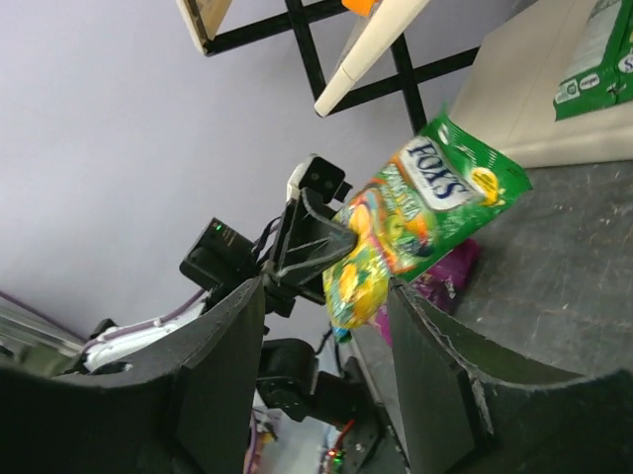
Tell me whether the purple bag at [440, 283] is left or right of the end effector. I'm going with right.
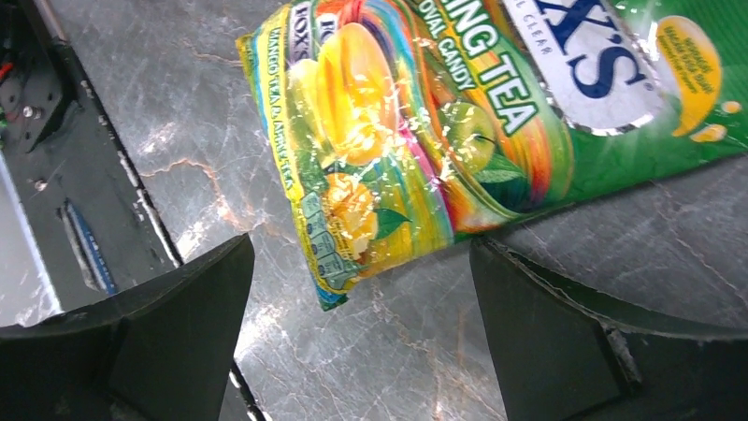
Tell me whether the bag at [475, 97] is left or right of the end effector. I'm going with right.
